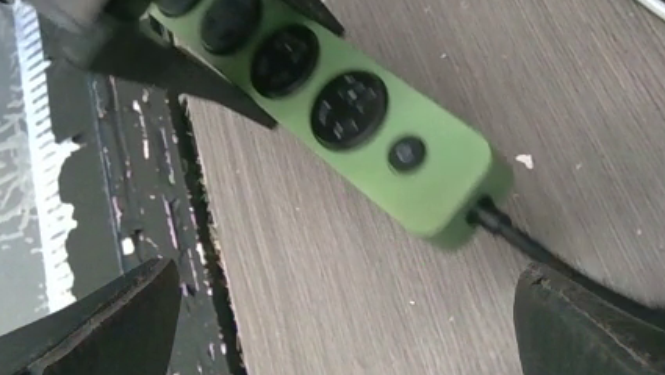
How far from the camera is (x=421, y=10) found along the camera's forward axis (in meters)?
0.410

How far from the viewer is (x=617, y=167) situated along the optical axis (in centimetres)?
33.4

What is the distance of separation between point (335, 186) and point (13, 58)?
328mm

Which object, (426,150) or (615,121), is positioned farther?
(615,121)

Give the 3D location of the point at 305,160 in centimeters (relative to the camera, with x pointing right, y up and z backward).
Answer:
(-1.6, 1.7, -41.6)

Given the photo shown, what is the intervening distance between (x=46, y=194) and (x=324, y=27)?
295 mm

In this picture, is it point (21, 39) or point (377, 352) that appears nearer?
point (377, 352)

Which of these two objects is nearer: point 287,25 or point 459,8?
point 287,25

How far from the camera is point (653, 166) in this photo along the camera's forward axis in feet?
1.071

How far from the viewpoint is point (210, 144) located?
1.482 ft

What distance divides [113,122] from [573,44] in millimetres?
320

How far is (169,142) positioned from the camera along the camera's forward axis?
46.7 cm

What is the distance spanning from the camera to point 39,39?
555 mm

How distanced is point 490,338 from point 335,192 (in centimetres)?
12.3

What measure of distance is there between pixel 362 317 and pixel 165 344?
0.238 meters

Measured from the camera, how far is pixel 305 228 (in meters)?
0.402

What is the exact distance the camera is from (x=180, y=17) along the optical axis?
0.347 meters

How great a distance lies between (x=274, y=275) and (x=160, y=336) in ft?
0.864

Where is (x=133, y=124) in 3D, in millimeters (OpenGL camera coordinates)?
(-140, 45, -486)

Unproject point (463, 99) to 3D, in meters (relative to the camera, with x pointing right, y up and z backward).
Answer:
(0.075, 0.050, -0.381)

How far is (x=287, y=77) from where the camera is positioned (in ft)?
0.985

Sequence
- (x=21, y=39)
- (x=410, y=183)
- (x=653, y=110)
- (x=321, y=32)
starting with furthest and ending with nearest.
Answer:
(x=21, y=39) → (x=653, y=110) → (x=321, y=32) → (x=410, y=183)

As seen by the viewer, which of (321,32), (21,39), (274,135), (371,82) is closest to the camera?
(371,82)
